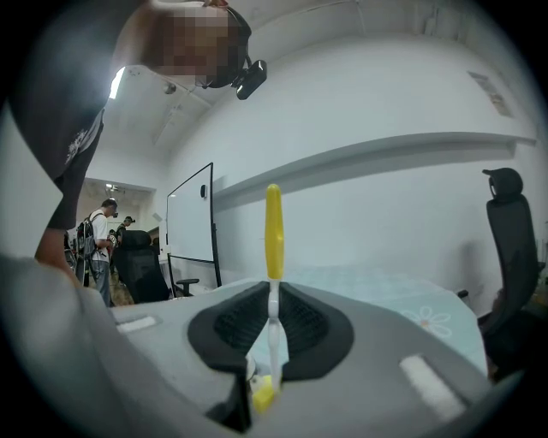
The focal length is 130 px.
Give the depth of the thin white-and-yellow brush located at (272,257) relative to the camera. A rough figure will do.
Around 0.11 m
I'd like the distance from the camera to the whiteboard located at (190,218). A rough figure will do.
Around 1.34 m
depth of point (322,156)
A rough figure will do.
Around 0.89 m
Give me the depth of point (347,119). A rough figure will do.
Around 0.75 m
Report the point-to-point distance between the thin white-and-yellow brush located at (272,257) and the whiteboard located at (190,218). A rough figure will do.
Around 1.56 m
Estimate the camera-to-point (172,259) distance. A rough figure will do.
Around 2.40 m
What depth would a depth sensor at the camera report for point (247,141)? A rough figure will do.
Around 1.20 m
